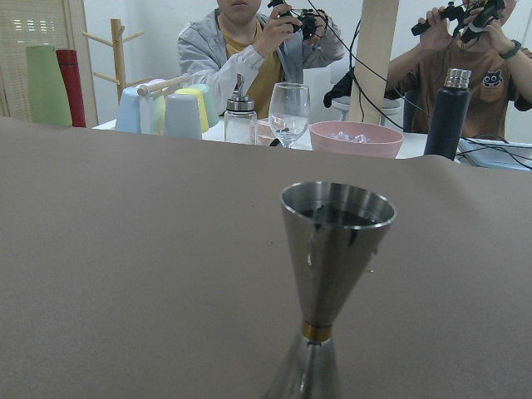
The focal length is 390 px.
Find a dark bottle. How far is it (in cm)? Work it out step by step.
Pixel: (447, 112)
Endpoints: (435, 109), (465, 116)
Size in pixels = sqrt((465 - 435)^2 + (116 - 109)^2) = 31 px
Physical size ≈ 6.6 cm
Depth = focal length * physical size / size in pixels = 390 * 6.6 / 31 = 83.0 cm
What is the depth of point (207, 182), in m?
0.49
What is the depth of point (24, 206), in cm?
39.6
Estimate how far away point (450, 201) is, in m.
0.47
